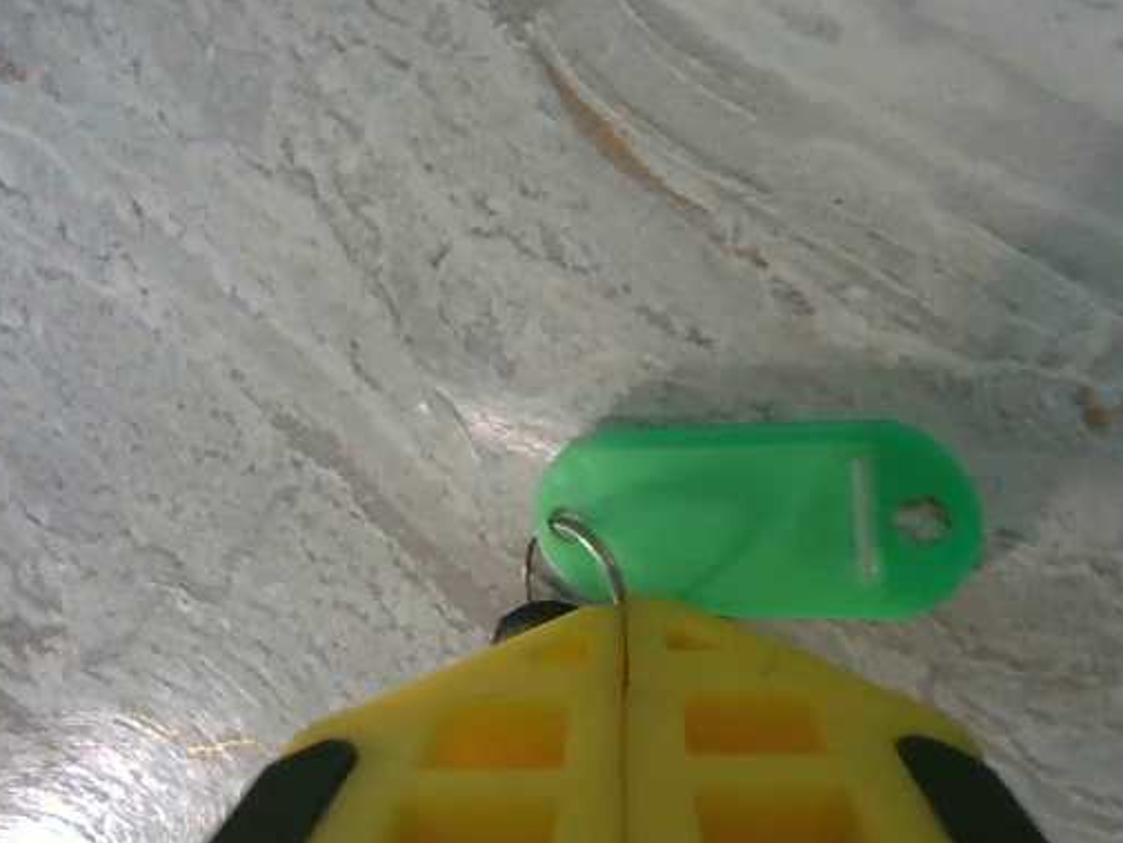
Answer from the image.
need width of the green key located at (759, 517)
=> That'd be about 2.2 cm.
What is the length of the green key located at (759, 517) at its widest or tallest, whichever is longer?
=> Roughly 4.9 cm at its longest.
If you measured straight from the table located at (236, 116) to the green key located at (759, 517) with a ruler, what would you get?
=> I'd say 7.9 cm.
